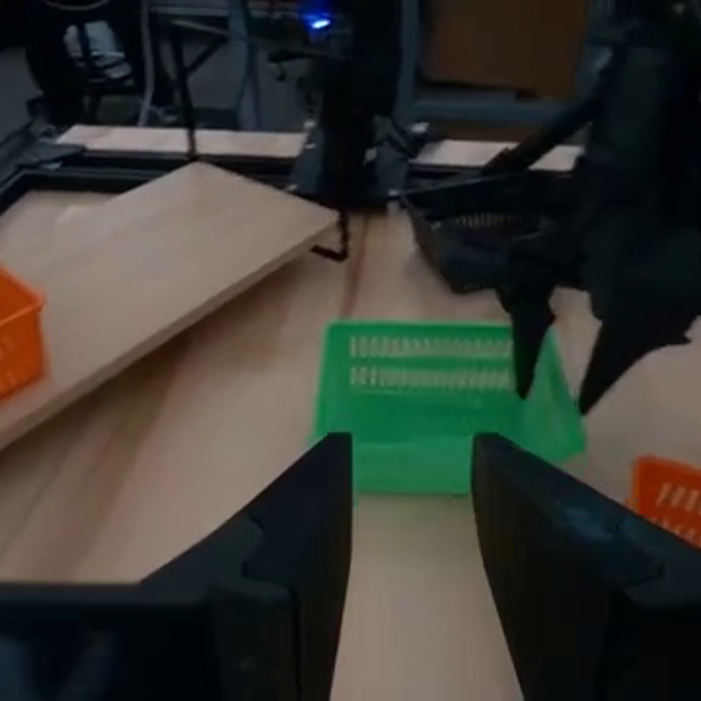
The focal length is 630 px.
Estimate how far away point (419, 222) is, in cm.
57.0
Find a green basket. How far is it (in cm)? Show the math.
Pixel: (417, 378)
Edge pixels: (318, 406), (577, 411)
Size in the image = sqrt((577 - 318)**2 + (411 - 406)**2) = 259 px
True size ~ 16.7 cm
Depth = focal length * true size / size in the image = 630 * 16.7 / 259 = 40.6 cm
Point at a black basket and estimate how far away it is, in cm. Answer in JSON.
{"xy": [485, 215], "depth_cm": 65.2}
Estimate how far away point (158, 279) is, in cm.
49.4
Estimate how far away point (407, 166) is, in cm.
69.6
